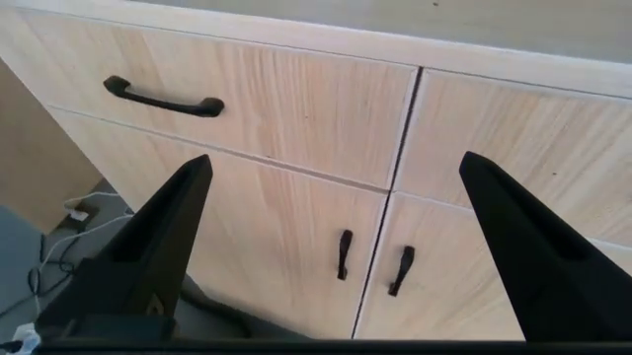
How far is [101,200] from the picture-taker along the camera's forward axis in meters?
1.28

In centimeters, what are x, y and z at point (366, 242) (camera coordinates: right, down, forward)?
(5.7, 7.0, 34.8)

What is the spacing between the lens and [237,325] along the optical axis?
99.0 centimetres

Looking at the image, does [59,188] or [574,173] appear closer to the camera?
[574,173]

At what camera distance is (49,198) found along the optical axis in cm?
117.6

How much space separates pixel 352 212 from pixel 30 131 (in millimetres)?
1238

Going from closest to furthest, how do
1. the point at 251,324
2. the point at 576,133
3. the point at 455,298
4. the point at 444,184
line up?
1. the point at 576,133
2. the point at 444,184
3. the point at 455,298
4. the point at 251,324

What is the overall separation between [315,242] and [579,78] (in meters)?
0.29

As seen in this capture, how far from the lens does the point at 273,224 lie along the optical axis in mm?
388

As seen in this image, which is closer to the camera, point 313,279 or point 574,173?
point 574,173

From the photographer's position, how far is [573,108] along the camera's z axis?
0.16 metres

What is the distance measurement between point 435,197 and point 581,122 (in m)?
0.11

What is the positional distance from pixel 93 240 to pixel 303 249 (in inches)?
44.19

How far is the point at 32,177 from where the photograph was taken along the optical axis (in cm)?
110.2

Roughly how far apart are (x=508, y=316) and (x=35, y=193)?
1424 millimetres

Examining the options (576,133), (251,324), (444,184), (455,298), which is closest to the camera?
(576,133)

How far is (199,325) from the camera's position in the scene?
100.3 cm

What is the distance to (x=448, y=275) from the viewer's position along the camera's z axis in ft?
1.14

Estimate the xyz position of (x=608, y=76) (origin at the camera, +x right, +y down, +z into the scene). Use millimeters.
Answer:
(140, -48, 151)

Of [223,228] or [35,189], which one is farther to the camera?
[35,189]

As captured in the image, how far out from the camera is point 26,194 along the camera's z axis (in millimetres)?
1102

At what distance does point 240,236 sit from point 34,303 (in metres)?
1.09

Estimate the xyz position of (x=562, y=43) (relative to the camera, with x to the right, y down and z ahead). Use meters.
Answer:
(0.126, -0.068, 0.161)
